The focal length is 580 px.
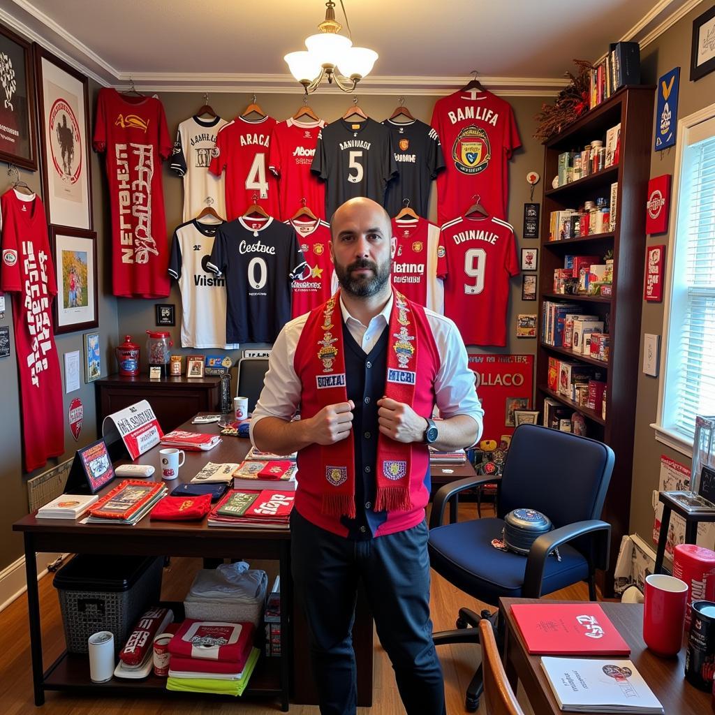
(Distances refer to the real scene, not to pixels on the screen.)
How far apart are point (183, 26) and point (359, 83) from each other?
1334 millimetres

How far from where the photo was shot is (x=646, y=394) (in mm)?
3020

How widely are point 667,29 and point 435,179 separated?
171 cm

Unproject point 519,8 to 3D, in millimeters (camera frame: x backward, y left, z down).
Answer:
(-2941, -820, -1770)

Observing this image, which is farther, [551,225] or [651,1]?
[551,225]

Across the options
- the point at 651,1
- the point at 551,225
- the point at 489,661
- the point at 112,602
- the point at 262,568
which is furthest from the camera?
the point at 551,225

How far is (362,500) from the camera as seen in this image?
1.61 m

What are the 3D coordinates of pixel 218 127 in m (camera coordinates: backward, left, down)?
(-4.21, 1.01, -1.67)

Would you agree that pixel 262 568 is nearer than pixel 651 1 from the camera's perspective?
No

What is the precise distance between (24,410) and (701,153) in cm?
362

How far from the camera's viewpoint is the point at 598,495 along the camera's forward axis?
224cm

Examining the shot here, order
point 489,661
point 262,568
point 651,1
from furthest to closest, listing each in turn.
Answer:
point 262,568, point 651,1, point 489,661

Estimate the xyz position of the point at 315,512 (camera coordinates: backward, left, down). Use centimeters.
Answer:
(-167, 12, 45)

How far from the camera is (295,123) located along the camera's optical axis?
4.20 m

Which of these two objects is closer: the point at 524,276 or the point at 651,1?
the point at 651,1

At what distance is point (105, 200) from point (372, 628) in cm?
341

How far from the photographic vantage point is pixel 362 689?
2.21 m

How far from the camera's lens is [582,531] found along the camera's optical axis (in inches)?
82.5

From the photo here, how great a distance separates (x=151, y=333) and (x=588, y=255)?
3.16 meters

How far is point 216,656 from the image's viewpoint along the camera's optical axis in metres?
2.12

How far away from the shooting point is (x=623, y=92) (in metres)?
2.96

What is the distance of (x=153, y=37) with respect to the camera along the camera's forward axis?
3.35m

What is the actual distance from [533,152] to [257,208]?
81.1 inches
